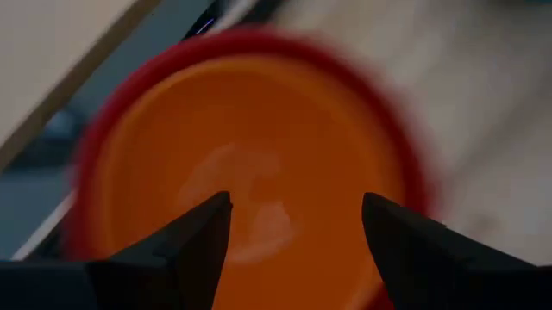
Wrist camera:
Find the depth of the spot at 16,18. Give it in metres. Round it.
Approximately 0.28 m.

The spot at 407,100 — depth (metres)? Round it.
Approximately 0.30 m.

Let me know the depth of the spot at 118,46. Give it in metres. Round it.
Approximately 0.30 m.

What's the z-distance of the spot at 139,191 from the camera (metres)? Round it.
Approximately 0.22 m.

